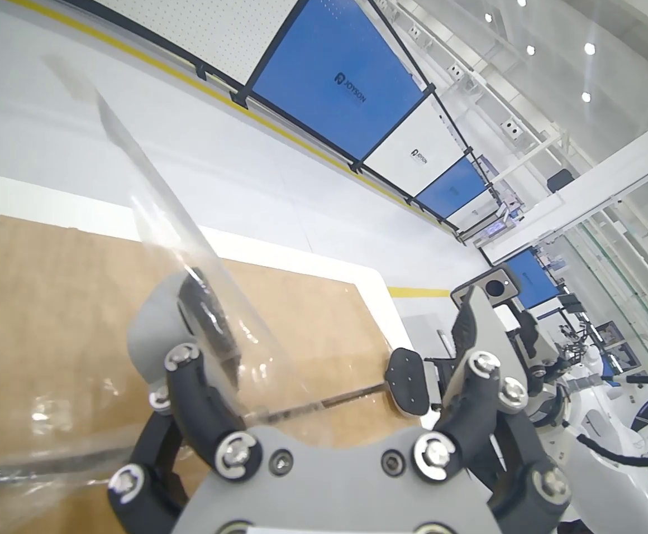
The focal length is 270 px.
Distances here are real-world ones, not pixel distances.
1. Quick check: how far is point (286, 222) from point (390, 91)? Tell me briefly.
Somewhere around 182 cm.
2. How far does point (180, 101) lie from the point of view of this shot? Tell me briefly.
About 163 cm.
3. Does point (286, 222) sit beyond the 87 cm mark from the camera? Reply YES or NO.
YES
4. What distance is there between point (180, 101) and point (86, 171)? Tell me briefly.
Somewhere around 91 cm.
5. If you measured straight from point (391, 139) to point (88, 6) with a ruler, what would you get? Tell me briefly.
Straight line: 265 cm.
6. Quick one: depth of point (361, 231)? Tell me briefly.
Close to 245 cm.
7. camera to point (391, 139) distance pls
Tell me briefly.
303 cm, roughly.
